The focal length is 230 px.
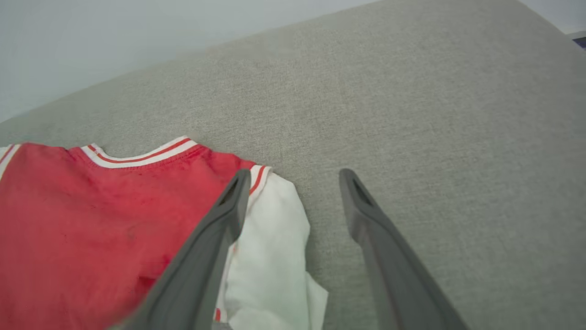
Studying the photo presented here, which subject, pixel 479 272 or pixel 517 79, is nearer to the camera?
pixel 479 272

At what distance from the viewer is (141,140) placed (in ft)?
0.83

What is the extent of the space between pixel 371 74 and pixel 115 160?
289 mm

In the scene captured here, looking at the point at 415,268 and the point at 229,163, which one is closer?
the point at 415,268

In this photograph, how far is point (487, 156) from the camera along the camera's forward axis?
0.534 feet

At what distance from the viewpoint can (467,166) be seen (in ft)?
0.53

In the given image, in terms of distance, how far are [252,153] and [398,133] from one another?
0.13 metres

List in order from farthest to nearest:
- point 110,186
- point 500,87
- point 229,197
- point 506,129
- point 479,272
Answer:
point 110,186 → point 500,87 → point 506,129 → point 479,272 → point 229,197

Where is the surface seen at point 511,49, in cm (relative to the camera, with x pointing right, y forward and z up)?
(21.9, 21.0, 11.2)

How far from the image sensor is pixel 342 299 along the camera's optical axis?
14.1cm

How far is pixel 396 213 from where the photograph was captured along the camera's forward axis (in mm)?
157

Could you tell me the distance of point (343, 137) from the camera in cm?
19.6

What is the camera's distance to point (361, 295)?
140mm

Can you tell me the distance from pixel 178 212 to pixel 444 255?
0.19 m

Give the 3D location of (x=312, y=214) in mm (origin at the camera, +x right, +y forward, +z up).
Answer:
(16, 169, -39)

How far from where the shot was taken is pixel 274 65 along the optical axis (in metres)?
0.27

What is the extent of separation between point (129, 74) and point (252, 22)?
271 mm
